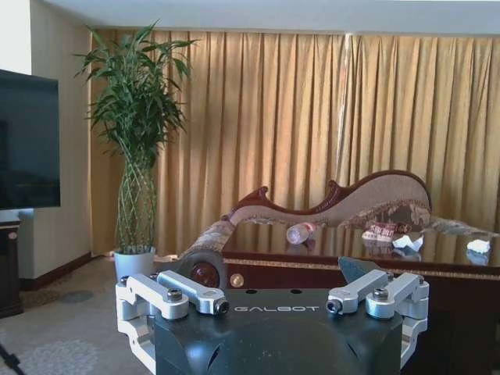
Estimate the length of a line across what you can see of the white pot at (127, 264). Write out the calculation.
Real size ≈ 28.2 cm
Endpoints: (115, 266), (152, 263)
Size in the image = √((152 - 115)² + (266 - 263)²) = 37 px
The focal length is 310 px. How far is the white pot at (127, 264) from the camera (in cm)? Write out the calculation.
Distance = focal length × real size / size in the image = 310 × 28.2 / 37 = 236.3 cm
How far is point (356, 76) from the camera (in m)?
2.983
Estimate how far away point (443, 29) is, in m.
2.623
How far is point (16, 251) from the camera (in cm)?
206.5
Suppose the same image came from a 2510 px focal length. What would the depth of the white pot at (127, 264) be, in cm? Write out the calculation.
Distance = focal length × real size / size in the image = 2510 × 28.2 / 37 = 1913.0 cm
